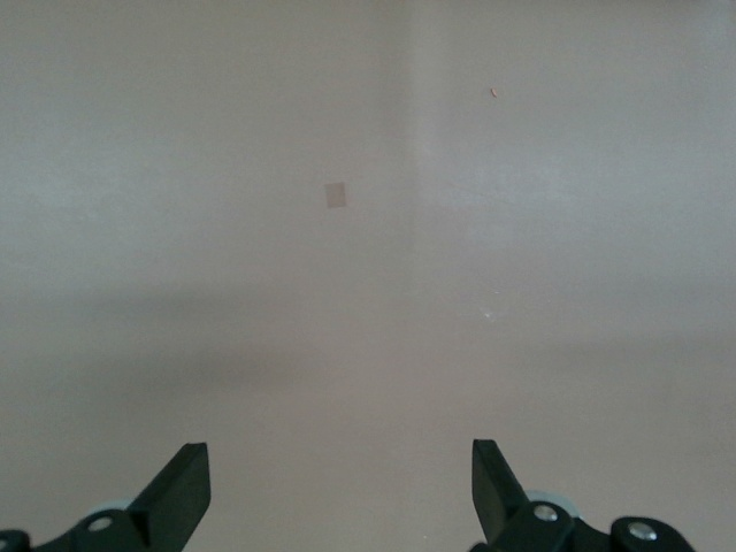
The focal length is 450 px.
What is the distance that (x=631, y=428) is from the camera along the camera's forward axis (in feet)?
1.97

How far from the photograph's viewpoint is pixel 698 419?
0.60m

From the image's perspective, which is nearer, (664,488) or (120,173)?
(120,173)

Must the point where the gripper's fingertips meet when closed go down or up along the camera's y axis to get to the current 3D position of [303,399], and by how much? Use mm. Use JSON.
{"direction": "down", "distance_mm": 91}

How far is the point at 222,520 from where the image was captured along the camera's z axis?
1.937 ft

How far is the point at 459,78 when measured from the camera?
21.17 inches

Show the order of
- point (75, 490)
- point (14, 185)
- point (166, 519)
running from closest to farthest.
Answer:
point (166, 519) < point (14, 185) < point (75, 490)

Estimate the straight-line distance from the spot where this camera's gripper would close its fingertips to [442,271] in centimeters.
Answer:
41.9

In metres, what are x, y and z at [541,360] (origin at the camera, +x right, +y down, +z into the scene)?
(0.223, 0.105, 0.584)

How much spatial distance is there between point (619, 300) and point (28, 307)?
2.460 ft

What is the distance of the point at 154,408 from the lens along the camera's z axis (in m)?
0.57

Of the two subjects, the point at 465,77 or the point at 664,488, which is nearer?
the point at 465,77

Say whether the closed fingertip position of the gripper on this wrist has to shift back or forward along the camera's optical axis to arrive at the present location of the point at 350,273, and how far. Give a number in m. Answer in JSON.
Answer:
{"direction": "forward", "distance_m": 0.395}

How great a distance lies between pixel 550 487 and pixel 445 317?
0.922 feet

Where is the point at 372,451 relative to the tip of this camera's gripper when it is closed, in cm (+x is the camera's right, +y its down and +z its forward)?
(1.1, 16.3, 42.4)

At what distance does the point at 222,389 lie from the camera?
57.0cm

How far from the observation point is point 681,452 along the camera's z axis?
0.61m

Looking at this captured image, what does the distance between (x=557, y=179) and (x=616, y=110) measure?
0.11 m

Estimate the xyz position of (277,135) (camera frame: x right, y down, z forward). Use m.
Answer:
(-0.113, -0.176, 0.536)

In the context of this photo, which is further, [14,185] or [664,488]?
[664,488]

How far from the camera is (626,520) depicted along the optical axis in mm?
101

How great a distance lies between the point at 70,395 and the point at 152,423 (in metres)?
0.11

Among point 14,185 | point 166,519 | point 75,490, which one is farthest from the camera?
point 75,490

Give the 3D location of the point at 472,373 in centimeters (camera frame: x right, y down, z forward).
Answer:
(13.1, 12.0, 58.2)

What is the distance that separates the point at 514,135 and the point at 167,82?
0.42 metres

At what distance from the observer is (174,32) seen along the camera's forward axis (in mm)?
518

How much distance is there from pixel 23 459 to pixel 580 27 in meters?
0.88
